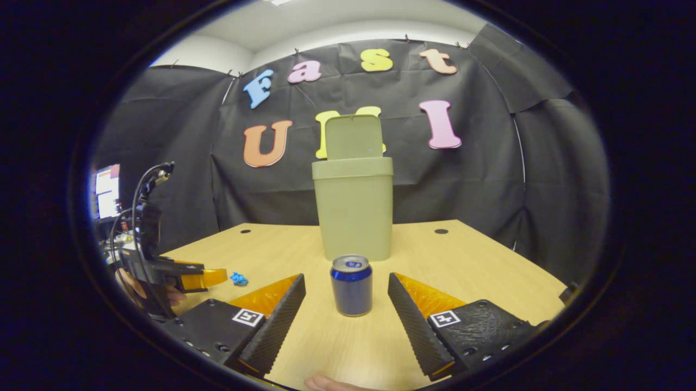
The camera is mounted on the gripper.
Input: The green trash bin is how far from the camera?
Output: around 40.7 cm
